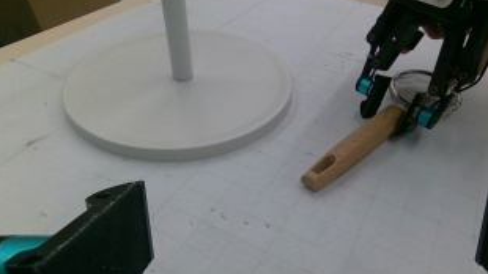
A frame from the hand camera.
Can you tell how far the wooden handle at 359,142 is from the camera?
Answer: about 270 millimeters
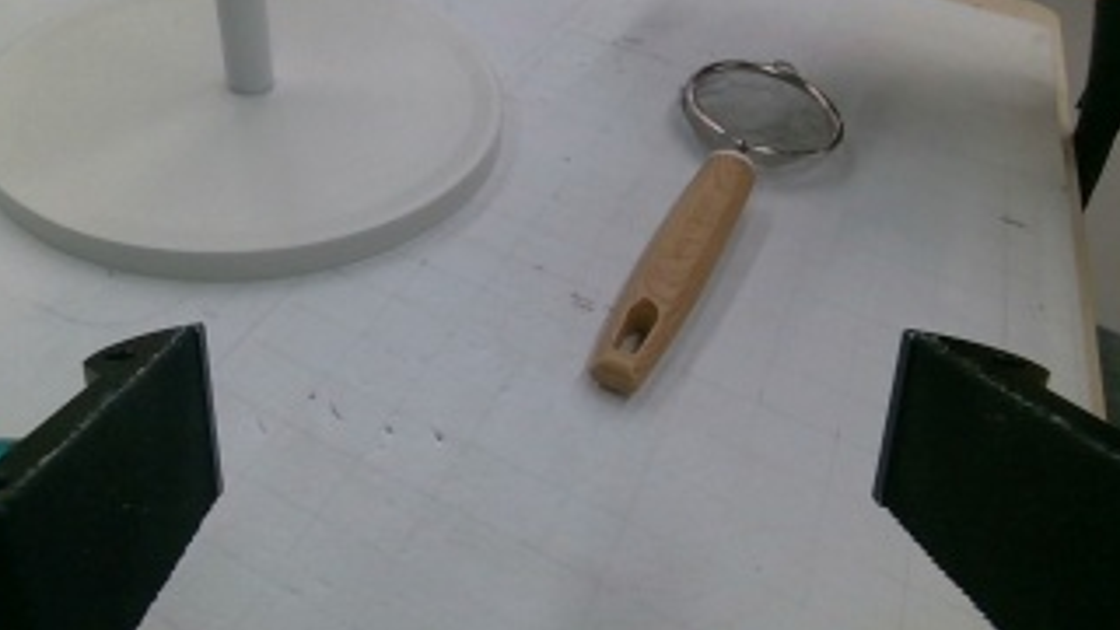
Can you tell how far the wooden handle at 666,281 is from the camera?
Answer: about 248 millimeters
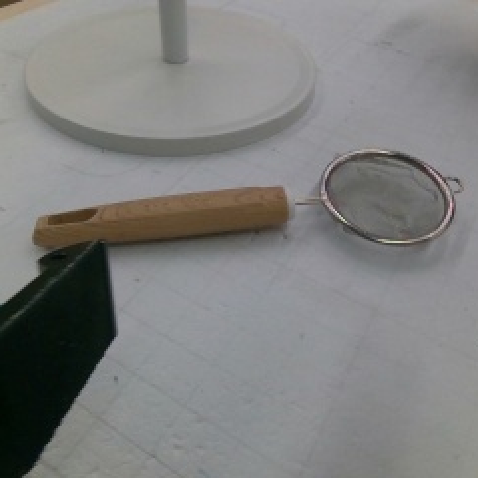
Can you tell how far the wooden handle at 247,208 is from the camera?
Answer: about 211 millimeters
